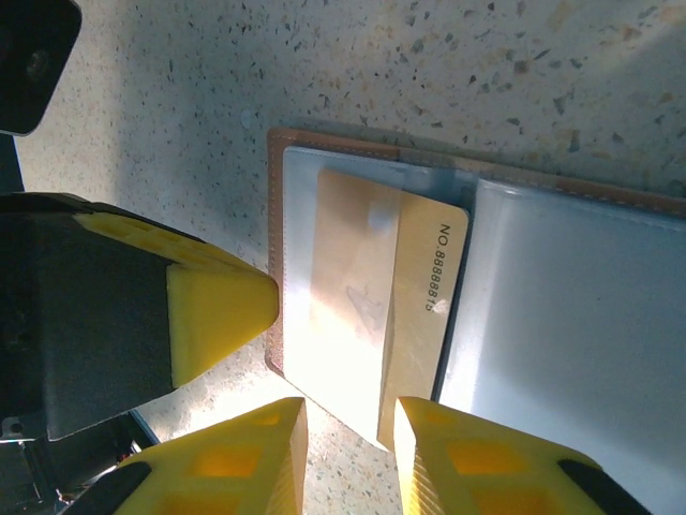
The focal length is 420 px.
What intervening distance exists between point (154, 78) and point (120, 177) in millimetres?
91

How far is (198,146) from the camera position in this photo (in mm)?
199

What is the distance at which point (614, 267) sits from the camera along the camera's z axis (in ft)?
0.279

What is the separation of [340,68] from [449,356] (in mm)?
93

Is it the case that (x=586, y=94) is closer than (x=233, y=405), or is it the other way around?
(x=586, y=94)

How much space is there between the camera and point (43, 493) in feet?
1.138

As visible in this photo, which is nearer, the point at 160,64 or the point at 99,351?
the point at 99,351

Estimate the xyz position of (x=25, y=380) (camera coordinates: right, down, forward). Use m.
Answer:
(-0.085, 0.032, 0.111)

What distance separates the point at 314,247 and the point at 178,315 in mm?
58

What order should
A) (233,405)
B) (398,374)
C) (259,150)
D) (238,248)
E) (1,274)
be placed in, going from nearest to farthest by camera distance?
(1,274) < (398,374) < (259,150) < (238,248) < (233,405)

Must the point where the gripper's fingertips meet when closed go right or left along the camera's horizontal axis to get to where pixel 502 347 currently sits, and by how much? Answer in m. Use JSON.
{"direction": "right", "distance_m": 0.038}

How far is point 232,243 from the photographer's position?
199mm

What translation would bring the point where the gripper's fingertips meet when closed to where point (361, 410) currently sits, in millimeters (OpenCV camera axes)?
(5, 19, 59)

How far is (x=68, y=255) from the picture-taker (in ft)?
0.334

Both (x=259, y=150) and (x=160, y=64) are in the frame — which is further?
(x=160, y=64)

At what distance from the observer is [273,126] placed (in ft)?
0.518

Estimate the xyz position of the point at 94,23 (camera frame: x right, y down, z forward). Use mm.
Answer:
(-150, -144, 250)

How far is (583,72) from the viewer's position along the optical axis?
0.283 feet

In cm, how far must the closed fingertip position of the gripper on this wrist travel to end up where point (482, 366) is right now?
3.9

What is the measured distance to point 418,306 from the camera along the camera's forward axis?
0.402ft

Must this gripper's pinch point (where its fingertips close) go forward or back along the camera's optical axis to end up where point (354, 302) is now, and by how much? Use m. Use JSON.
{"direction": "forward", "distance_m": 0.050}

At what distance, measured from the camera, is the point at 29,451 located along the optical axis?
35.0 cm

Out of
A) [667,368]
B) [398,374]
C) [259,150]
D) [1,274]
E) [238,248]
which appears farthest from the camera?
[238,248]

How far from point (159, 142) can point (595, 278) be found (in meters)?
0.219

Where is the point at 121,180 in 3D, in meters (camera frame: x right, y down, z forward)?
(-0.149, -0.054, 0.278)

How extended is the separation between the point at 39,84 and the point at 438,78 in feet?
0.387
